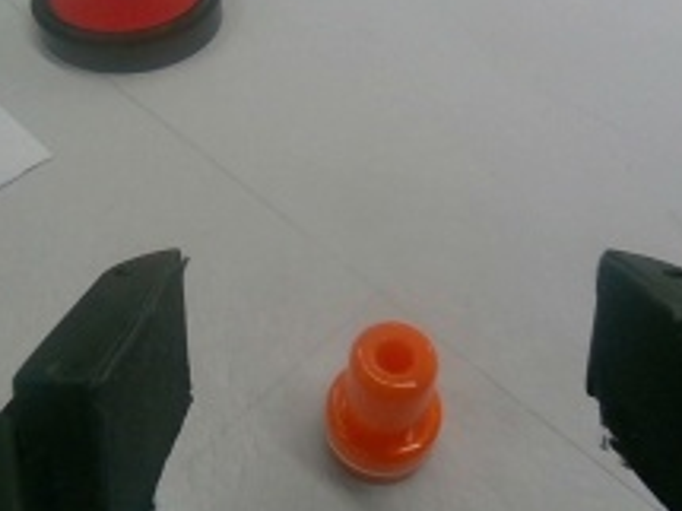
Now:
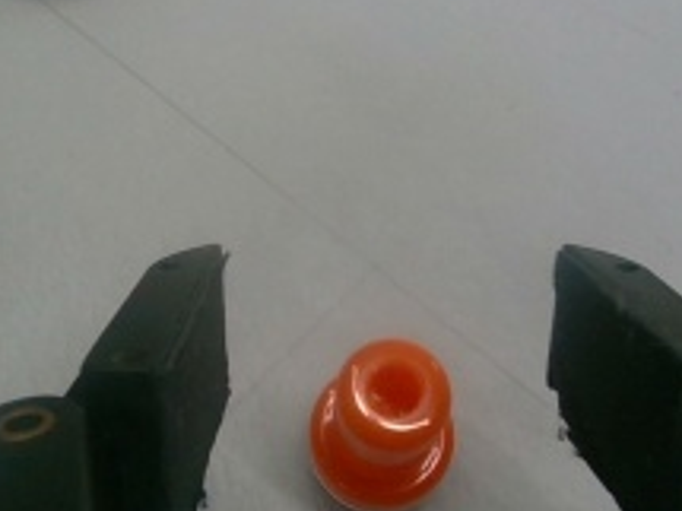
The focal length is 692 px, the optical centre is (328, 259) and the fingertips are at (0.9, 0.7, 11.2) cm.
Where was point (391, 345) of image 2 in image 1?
[389, 326]
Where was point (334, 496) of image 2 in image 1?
[346, 462]
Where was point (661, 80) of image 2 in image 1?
[616, 156]
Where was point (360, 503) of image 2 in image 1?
[367, 464]
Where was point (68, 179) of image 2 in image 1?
[130, 218]
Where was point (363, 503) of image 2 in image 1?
[369, 464]
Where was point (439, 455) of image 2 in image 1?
[430, 426]
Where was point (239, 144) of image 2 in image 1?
[269, 195]
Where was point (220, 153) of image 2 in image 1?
[254, 202]
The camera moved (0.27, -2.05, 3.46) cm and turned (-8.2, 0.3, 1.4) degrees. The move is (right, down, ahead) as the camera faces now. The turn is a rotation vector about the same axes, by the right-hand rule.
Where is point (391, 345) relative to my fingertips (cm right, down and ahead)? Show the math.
Match in image 1: (389, 326)
Lens distortion: small
With the camera's turn undone = (389, 326) rotated by (8.2, -0.3, -1.4) degrees = (386, 225)
Parallax in y = 225 - 345 = -120 px
Pixels from centre = 225 - 259 = -34 px
Depth = (focal length * move down - pixels from centre * move ahead) / parallax = (692 * (-2.05) - (-34) * 3.46) / (-120) = (-1418.6 - (-117.64)) / (-120) = -1300.96 / (-120) = 10.8 cm
Right of the camera = (x - centre x) * depth / focal length = (391 - 328) * 10.8 / 692 = 1.0 cm
Down from the camera = (y - centre y) * depth / focal length = (345 - 259) * 10.8 / 692 = 1.3 cm
Offset = (right, down, depth) - fingertips = (1.0, 1.3, 10.8) - (0.9, 0.7, 11.2) = (0.1, 0.6, -0.4) cm
Would the fingertips close on that exact spot? yes
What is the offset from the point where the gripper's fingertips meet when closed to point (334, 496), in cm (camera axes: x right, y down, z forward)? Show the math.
Match in image 1: (346, 462)
Lens distortion: small
With the camera's turn undone = (346, 462) rotated by (8.2, -0.3, -1.4) degrees = (345, 358)
Parallax in y = 358 - 496 = -138 px
Pixels from centre = 358 - 259 = 99 px
Depth = (focal length * move down - pixels from centre * move ahead) / parallax = (692 * (-2.05) - 99 * 3.46) / (-138) = (-1418.6 - 342.54) / (-138) = -1761.14 / (-138) = 12.8 cm
Right of the camera = (x - centre x) * depth / focal length = (334 - 328) * 12.8 / 692 = 0.1 cm
Down from the camera = (y - centre y) * depth / focal length = (496 - 259) * 12.8 / 692 = 4.4 cm
Offset = (right, down, depth) - fingertips = (0.1, 4.4, 12.8) - (0.9, 0.7, 11.2) = (-0.8, 3.7, 1.6) cm
Would the fingertips close on that exact spot? no
